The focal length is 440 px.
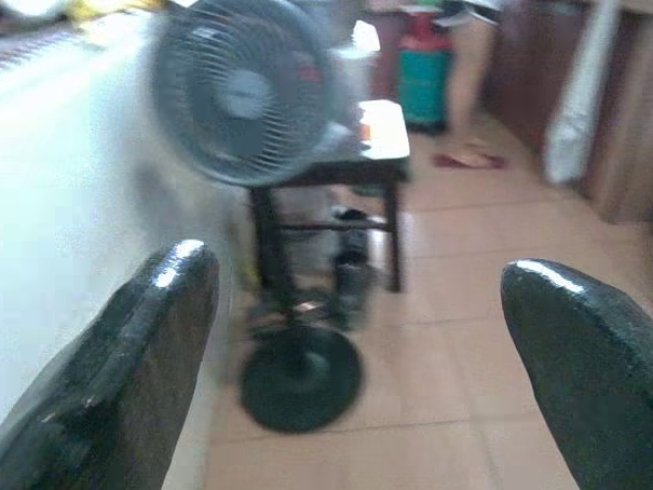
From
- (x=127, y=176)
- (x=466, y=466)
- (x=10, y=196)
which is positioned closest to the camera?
(x=10, y=196)

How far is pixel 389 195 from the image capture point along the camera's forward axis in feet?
3.35

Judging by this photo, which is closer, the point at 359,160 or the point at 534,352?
the point at 534,352

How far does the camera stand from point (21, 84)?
0.45m

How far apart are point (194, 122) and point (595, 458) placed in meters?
0.56

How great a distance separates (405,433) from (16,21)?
0.88m

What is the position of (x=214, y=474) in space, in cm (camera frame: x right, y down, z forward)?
(-21.3, 43.6, 84.4)

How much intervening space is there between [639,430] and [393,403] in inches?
36.47

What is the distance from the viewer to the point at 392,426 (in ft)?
2.92

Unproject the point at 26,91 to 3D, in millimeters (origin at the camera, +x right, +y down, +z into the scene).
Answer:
(-311, -159, 459)

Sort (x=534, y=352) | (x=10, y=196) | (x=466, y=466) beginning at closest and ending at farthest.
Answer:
(x=534, y=352), (x=10, y=196), (x=466, y=466)

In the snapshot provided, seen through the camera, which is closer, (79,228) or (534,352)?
(534,352)

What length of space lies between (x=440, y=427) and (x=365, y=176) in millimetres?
545

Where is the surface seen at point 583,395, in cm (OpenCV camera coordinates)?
(4.3, 2.5, 7.2)

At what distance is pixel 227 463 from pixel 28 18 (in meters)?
0.78

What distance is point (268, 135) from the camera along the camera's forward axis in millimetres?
573

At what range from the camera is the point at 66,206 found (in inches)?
19.85

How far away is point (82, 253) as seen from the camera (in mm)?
526

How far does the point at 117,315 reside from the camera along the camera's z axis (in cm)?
6.9

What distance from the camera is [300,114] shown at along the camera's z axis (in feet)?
1.85

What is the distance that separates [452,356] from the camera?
3.326 feet

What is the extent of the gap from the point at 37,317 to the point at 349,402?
0.64 metres

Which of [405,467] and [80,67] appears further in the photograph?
[405,467]
